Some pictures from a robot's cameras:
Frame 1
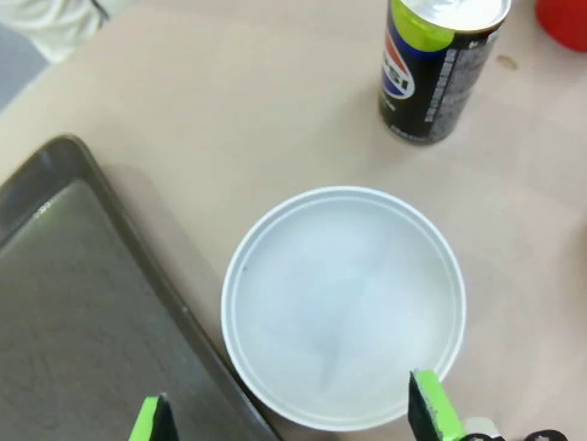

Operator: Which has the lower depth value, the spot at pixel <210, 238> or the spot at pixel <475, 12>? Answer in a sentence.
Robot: The spot at pixel <475, 12> is the nearer one.
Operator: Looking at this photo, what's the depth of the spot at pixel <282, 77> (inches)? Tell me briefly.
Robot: Close to 11.0 inches.
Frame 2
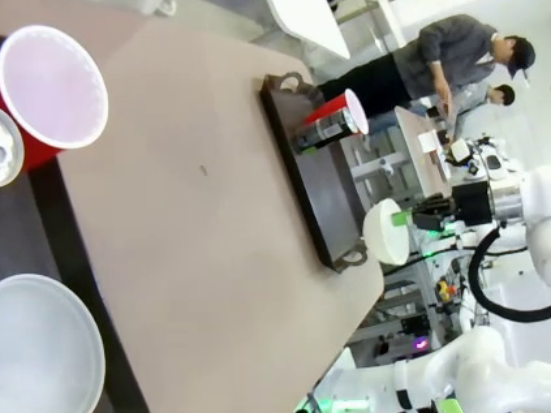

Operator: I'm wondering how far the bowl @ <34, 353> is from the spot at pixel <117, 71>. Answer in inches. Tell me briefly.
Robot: Around 13.7 inches, point to point.
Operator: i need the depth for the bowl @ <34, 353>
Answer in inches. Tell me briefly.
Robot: Somewhere near 13.1 inches.
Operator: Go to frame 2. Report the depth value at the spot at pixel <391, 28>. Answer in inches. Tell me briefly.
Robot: Estimated at 149.2 inches.
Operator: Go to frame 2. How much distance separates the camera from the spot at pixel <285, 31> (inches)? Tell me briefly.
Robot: Roughly 51.7 inches.
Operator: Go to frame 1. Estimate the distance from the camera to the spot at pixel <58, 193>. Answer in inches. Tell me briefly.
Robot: Somewhere near 10.0 inches.
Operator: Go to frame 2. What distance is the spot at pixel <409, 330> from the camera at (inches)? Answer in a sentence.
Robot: The spot at pixel <409, 330> sits about 97.2 inches away.
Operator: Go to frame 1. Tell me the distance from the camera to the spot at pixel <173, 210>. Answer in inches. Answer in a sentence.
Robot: The depth is 10.1 inches.
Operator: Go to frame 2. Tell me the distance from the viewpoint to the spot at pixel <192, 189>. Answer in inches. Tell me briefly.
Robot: 23.7 inches from the camera.
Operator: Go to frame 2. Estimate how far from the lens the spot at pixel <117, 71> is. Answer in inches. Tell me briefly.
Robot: Around 21.2 inches.
